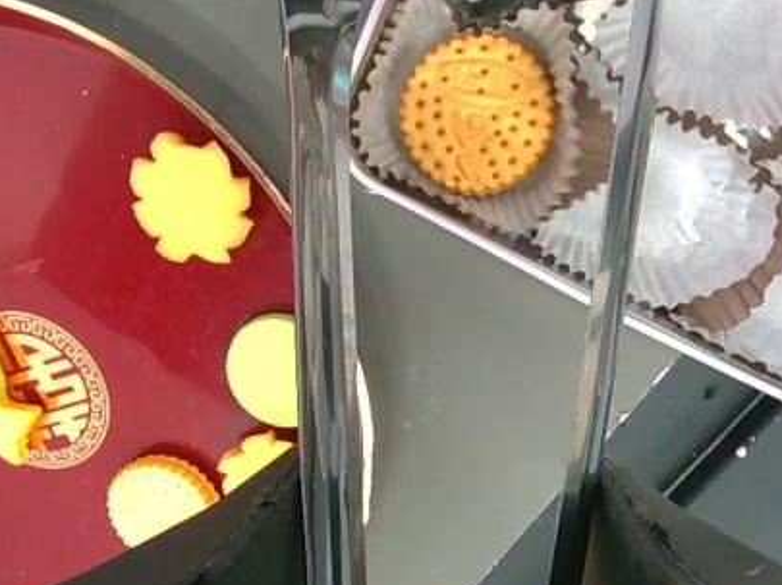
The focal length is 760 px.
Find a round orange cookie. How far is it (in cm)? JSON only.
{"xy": [479, 93], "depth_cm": 22.6}
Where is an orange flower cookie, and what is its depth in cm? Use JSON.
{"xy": [192, 205], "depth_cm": 25.7}
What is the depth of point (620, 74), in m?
0.208
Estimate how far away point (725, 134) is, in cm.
20.7
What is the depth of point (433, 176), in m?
0.233
